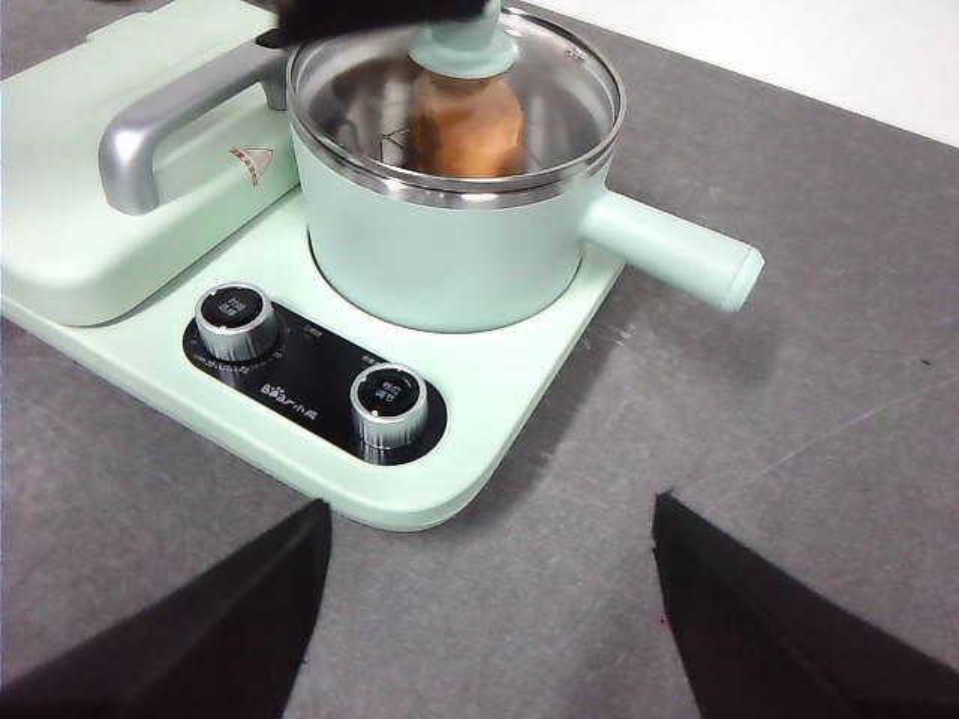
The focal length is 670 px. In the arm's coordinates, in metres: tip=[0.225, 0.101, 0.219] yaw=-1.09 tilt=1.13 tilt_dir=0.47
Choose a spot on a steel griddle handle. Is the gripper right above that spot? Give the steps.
Steel griddle handle: pixel (135, 134)
Where the gripper would land: below the image
Gap right in the image ≈ -0.160 m
Gap up in the image ≈ 0.219 m
Image right, in the arm's axes = (cos(yaw), sin(yaw)) = (cos(-1.09), sin(-1.09)) = (0.462, -0.887)
Image up, in the arm's axes = (-sin(yaw), cos(yaw)) = (0.887, 0.462)
Move = gap right × image right + gap up × image up = -0.160 × (0.462, -0.887) + 0.219 × (0.887, 0.462) = (0.120, 0.243) m
New position = tip + move = (0.225, 0.101) + (0.120, 0.243) = (0.345, 0.344) m
Length of the move = √(0.120² + 0.243²) = 0.271 m
Lined up (within 0.02 m)? 0.271 ≥ 0.02, so no
